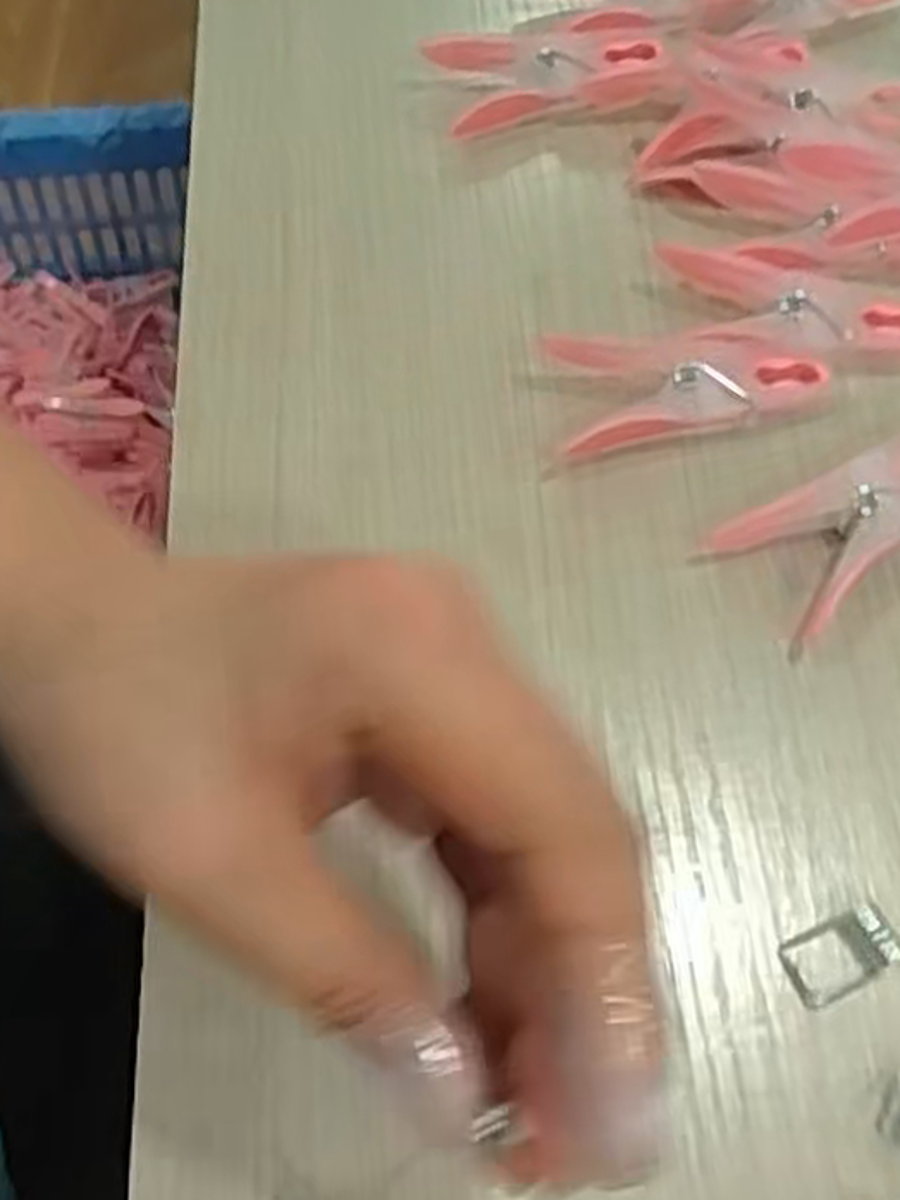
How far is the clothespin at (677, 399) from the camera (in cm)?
31.8
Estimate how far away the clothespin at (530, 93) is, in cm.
38.1
